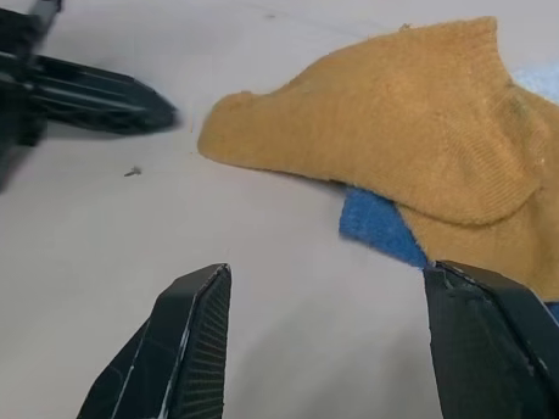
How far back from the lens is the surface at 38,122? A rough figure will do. 25 centimeters
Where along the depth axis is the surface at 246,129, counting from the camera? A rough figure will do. 23 centimeters
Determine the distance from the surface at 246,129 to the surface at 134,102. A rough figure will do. 7 centimeters
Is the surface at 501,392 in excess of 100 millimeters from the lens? no
